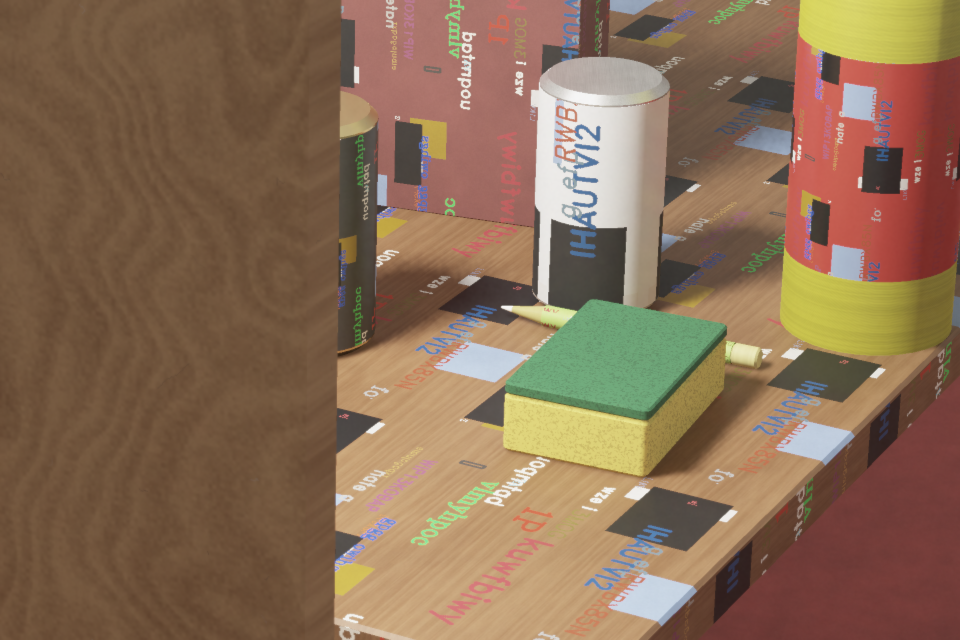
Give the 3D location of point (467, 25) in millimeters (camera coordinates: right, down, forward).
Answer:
(-7, -157, 1891)

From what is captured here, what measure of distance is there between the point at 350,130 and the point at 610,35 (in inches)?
21.19

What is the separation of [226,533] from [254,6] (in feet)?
0.62

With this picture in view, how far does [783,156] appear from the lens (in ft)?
6.68

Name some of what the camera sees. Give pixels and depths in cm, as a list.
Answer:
- can [600, 183]: 177.8 cm

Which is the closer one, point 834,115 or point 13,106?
point 13,106

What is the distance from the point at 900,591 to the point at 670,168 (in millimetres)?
973

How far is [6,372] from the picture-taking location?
1209 mm

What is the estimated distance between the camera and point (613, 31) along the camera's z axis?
2.23 meters

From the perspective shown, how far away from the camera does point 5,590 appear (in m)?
1.24

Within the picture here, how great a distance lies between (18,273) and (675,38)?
1.08 meters

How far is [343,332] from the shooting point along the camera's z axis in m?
1.75

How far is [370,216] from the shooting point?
1.74 meters

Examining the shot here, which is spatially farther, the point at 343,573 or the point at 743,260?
the point at 743,260

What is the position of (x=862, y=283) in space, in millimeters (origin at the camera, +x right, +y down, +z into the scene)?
(191, -18, 1765)

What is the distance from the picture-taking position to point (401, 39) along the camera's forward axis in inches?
75.05

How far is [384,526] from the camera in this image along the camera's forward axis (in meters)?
1.59

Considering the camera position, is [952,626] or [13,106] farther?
[952,626]
